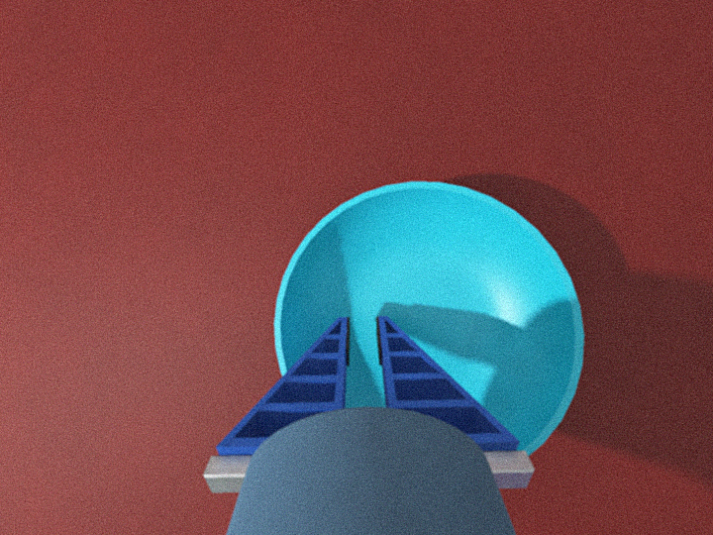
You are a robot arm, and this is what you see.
how far pixel [582, 162] from the bowl at [443, 298]
Answer:
9.9 cm
how far pixel [368, 338] from pixel [238, 338]
Answer:
8.4 cm
how far pixel [674, 147] from pixel [399, 91]
Answer:
13.9 cm
